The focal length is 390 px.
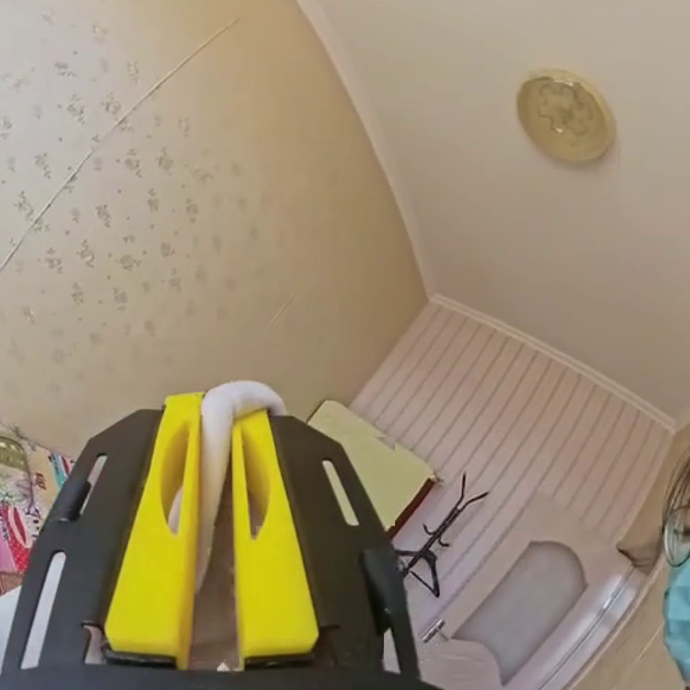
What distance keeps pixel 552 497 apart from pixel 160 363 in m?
2.791

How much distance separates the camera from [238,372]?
217.8cm

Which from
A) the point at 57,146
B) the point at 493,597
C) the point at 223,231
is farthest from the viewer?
the point at 493,597

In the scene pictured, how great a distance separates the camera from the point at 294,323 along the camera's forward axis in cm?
243.0

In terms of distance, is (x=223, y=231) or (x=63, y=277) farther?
(x=223, y=231)

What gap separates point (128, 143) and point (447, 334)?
276.4 cm

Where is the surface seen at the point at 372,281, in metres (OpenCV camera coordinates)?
(0.204, -0.453, 2.881)

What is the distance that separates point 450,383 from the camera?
3.200 metres

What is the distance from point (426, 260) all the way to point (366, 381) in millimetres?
1115

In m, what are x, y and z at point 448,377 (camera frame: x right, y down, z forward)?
(0.849, 0.246, 3.220)

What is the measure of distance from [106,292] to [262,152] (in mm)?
995

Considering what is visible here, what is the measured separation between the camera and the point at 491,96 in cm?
169.1

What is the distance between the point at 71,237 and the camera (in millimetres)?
1232

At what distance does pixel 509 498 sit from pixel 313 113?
9.071 ft

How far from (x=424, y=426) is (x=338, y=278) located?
134.5 cm

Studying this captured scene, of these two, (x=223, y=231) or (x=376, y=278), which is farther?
(x=376, y=278)

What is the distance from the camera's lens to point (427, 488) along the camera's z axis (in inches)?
108.63

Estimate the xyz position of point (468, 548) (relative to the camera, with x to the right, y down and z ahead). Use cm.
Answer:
(97.8, 141.6, 263.2)

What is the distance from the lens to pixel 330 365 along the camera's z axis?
9.567ft

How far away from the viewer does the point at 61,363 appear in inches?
53.93

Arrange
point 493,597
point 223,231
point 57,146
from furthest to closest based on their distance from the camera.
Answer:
1. point 493,597
2. point 223,231
3. point 57,146

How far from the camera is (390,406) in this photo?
3.236m
